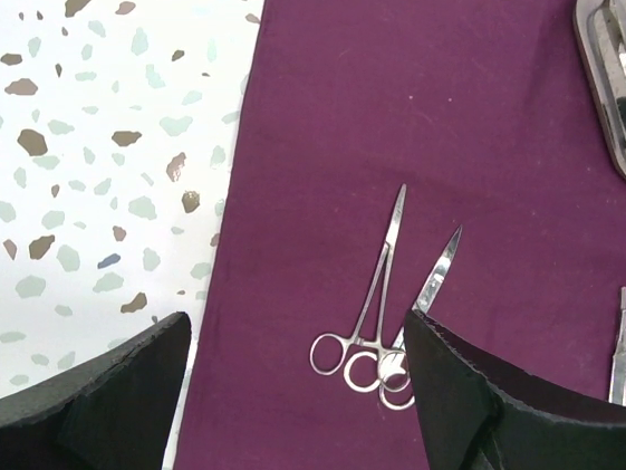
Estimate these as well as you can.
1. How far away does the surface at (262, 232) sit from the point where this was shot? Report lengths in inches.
~11.8 inches
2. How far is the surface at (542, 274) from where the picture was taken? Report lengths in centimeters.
~30.7 centimeters
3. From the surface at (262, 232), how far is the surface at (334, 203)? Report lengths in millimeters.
~53 millimeters
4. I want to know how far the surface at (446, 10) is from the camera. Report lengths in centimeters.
~31.4 centimeters
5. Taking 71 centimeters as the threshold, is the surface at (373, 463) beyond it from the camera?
No
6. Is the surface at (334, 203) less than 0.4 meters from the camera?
Yes
